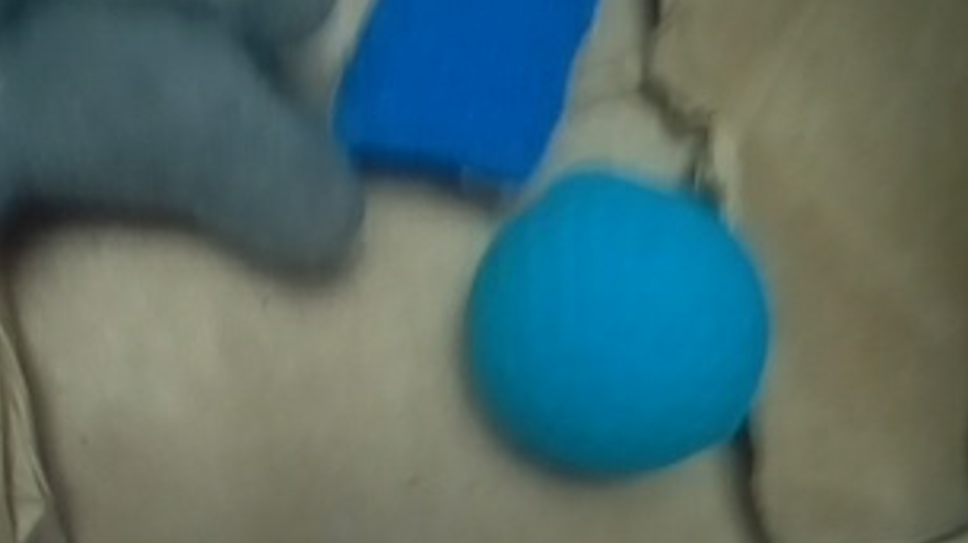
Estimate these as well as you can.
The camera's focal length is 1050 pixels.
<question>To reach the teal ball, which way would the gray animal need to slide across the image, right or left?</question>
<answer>Right</answer>
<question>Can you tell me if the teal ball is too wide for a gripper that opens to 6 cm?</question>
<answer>No</answer>
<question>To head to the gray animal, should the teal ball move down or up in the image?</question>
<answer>Up</answer>
